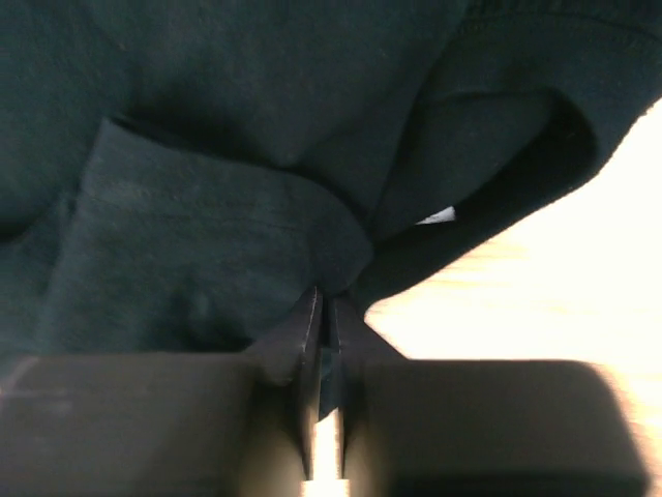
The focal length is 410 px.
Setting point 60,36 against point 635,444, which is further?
point 60,36

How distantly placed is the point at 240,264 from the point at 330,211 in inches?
1.54

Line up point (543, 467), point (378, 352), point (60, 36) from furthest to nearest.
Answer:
point (60, 36)
point (378, 352)
point (543, 467)

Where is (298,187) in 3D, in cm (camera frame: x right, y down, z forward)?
(-1.2, -2.1, 13.9)

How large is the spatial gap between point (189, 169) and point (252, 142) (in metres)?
0.023

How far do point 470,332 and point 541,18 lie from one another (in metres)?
0.112

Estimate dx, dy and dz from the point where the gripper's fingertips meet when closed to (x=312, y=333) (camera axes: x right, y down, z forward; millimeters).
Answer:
(-2, 5, -43)

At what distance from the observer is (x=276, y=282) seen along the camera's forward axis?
0.499ft

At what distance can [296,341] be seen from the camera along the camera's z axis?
0.092 m

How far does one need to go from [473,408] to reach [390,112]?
114 mm

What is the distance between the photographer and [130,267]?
14.9 centimetres

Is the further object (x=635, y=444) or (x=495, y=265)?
(x=495, y=265)

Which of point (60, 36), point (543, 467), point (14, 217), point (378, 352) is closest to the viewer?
point (543, 467)

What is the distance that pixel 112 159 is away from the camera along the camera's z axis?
0.132m

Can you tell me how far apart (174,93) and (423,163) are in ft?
0.279

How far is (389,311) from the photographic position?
174 mm

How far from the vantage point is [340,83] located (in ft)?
0.389

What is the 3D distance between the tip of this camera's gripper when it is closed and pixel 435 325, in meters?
0.052

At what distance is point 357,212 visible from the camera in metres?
0.147

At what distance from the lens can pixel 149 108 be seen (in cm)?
12.9

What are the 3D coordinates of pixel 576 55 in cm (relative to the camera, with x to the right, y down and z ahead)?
(7.0, -5.5, 11.5)

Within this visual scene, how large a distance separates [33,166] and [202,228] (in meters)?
0.061

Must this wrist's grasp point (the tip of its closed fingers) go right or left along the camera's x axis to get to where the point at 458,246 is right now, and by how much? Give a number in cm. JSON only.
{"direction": "right", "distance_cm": 5.2}

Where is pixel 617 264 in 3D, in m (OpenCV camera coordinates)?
(0.098, 0.006, 0.138)

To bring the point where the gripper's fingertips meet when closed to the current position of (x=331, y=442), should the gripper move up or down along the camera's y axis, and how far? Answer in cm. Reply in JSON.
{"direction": "down", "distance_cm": 8.6}

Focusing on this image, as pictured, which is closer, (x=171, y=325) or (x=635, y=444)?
(x=635, y=444)

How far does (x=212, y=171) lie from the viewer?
0.442ft
